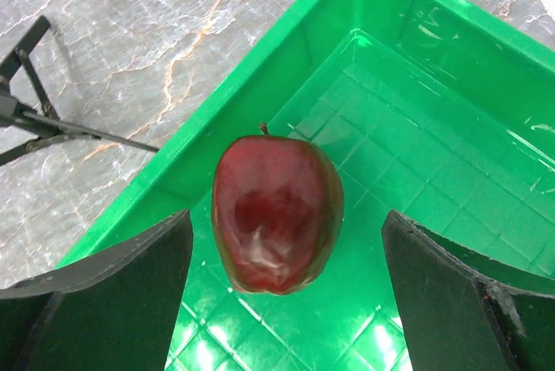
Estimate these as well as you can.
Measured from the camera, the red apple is 16 centimeters away.
